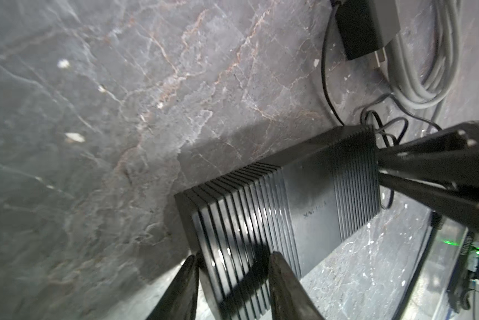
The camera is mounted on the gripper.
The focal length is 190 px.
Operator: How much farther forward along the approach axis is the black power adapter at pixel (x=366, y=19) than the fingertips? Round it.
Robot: 4in forward.
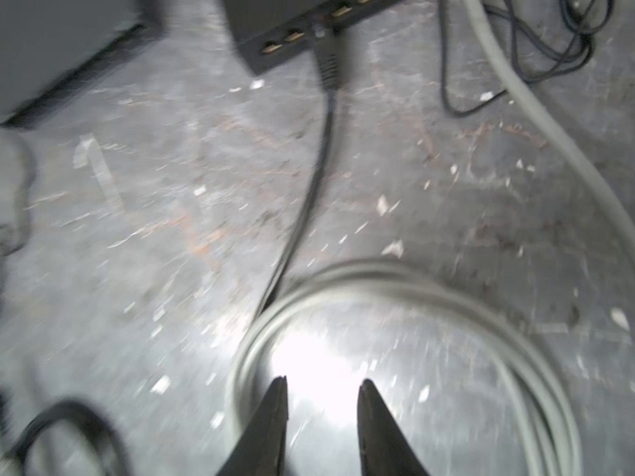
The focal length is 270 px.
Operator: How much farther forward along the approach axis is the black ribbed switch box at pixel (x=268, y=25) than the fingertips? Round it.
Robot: 4in forward.
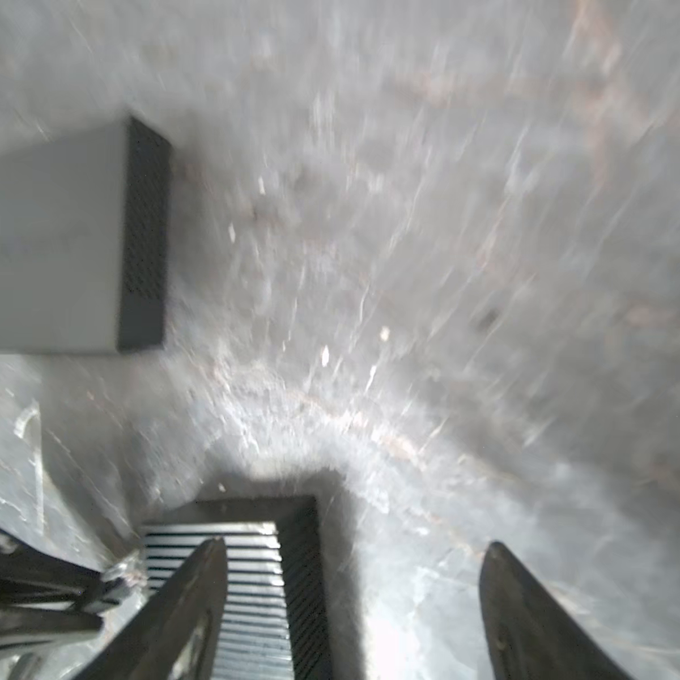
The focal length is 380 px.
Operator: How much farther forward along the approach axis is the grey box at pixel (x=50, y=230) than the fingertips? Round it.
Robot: 5in forward.
